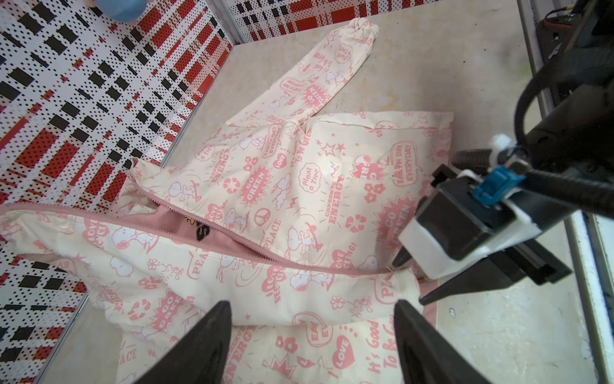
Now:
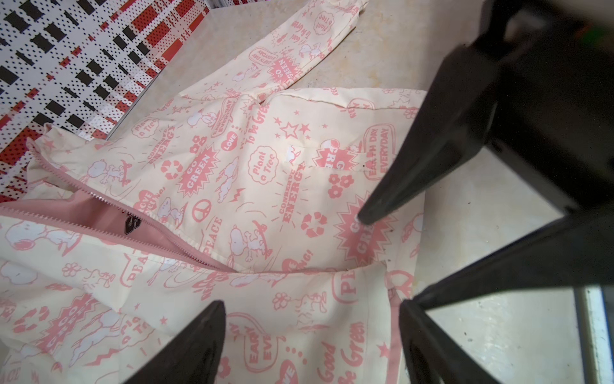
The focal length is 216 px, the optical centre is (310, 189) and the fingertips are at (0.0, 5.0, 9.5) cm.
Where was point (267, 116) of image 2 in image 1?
[311, 139]
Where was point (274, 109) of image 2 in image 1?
[315, 133]
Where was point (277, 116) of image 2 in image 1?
[317, 138]
